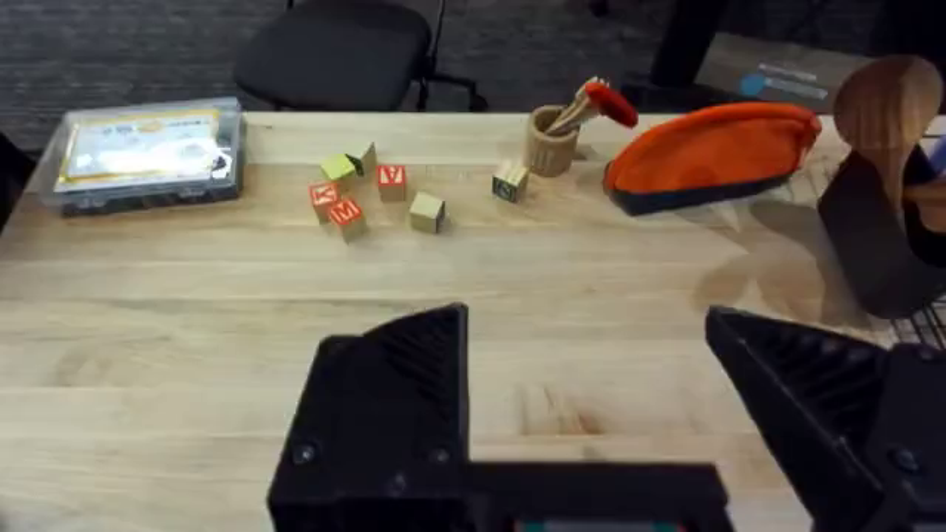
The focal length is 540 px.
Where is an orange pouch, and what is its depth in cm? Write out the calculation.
Pixel: (720, 154)
Opposite edges: (607, 173), (816, 135)
Apparent size = sqrt((816 - 607)**2 + (173 - 135)**2) = 212 px
Physical size ~ 23.0 cm
Distance from the camera = focal length * physical size / apparent size = 540 * 23.0 / 212 = 58.6 cm
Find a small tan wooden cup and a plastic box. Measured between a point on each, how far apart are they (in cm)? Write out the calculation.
Small tan wooden cup: pixel (550, 149), depth ~ 59.8 cm
Plastic box: pixel (136, 157), depth ~ 60.1 cm
Offset in the image plane ~ 46.2 cm
Depth offset = 60.1 - 59.8 = 0.3 cm
Distance = sqrt(offset in the image plane**2 + depth offset**2) = sqrt(46.2**2 + 0.3**2) = 46.2 cm
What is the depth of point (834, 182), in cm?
54.1
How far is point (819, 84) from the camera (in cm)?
171.2
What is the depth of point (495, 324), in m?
0.535
